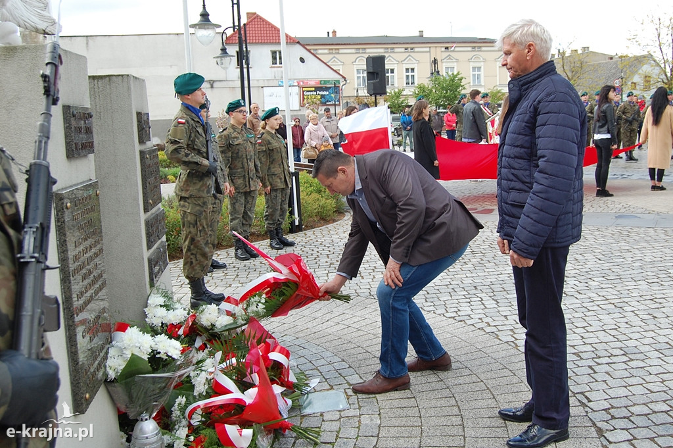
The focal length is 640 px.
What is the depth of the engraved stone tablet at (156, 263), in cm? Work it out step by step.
Edge pixels: (164, 240), (151, 287)
Physical size ≈ 34.6 cm
Size in pixels = √((164 - 151)² + (287 - 240)²) = 49 px
Distance from the camera = focal length × physical size / size in pixels = 640 × 34.6 / 49 = 451.9 cm
